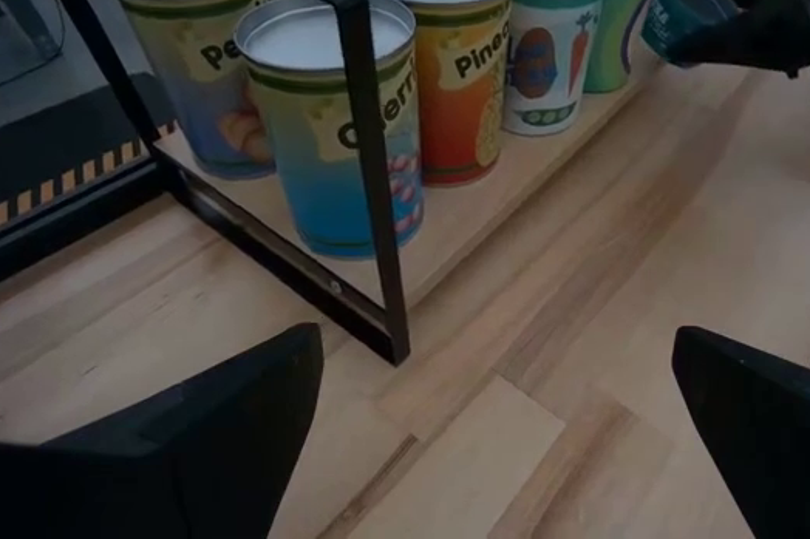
> My fingers vs the black frame bar @ (62, 221): how far apart, left to right? Tell me briefly.
0.250 m left.
